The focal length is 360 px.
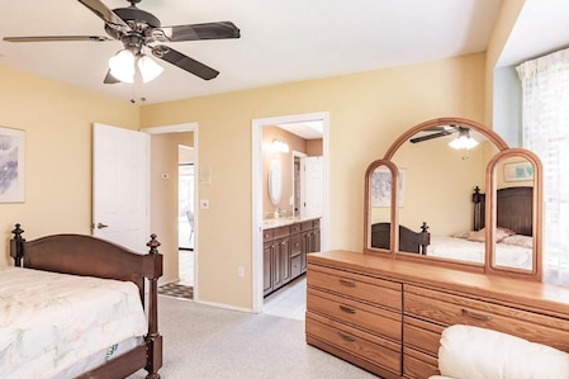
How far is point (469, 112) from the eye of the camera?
10.2ft

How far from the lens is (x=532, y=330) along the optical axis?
190 cm

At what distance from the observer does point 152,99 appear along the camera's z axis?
13.7 ft

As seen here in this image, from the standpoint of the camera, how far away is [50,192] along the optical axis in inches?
130

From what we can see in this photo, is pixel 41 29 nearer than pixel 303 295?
Yes

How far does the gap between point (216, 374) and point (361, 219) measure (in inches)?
73.1

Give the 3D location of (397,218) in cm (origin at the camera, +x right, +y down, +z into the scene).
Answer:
(89, 24, 301)

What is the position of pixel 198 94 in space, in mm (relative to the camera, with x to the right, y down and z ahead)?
(-1014, -1097, 4052)

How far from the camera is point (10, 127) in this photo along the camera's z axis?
2.95m

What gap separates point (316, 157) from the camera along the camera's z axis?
6845 mm

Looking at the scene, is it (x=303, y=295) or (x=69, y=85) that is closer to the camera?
(x=69, y=85)

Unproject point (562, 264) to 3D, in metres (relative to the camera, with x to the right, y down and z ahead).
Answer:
(1.59, 0.44, 2.28)

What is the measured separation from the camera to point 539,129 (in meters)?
2.41

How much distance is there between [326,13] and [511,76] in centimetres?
137

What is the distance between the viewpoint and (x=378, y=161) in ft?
10.2

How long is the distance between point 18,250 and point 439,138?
360 centimetres

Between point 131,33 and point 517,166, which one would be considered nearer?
point 131,33

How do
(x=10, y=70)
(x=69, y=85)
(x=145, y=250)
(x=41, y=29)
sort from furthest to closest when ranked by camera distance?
(x=145, y=250), (x=69, y=85), (x=10, y=70), (x=41, y=29)

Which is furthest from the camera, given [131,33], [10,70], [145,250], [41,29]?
[145,250]

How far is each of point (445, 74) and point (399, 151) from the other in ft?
2.52

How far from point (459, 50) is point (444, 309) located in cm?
202

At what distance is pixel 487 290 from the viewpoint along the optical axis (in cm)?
206

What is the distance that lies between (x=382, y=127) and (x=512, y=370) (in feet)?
7.36
